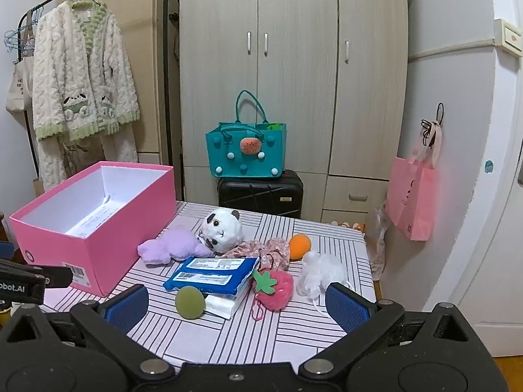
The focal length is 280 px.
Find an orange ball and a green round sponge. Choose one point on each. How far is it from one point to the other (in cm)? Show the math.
Orange ball: pixel (300, 247), depth ≈ 46.3 cm
Green round sponge: pixel (190, 301), depth ≈ 35.0 cm
Gap in the image plane ≈ 17.9 cm
Depth gap = 46.3 − 35.0 = 11.3 cm
Total distance = √(gap in the image plane² + depth gap²) = √(17.9² + 11.3²) = 21.2 cm
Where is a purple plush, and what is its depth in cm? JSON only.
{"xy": [173, 247], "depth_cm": 44.9}
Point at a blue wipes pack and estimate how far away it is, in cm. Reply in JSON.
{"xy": [212, 269], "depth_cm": 40.1}
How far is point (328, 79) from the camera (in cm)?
103.8
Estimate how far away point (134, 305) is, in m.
0.112
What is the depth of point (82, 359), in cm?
5.4
